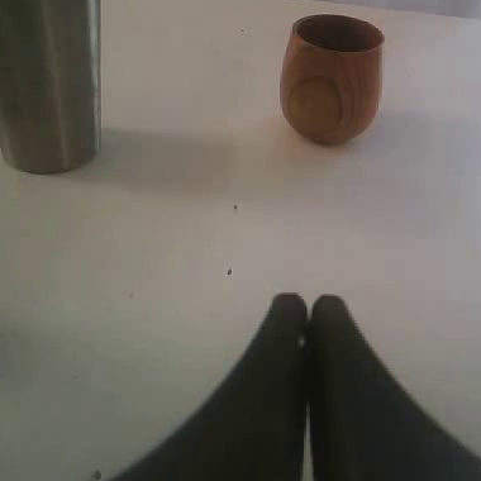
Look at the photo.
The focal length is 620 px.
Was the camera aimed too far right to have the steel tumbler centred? yes
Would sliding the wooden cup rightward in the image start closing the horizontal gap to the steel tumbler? no
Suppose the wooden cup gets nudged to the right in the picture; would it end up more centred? no
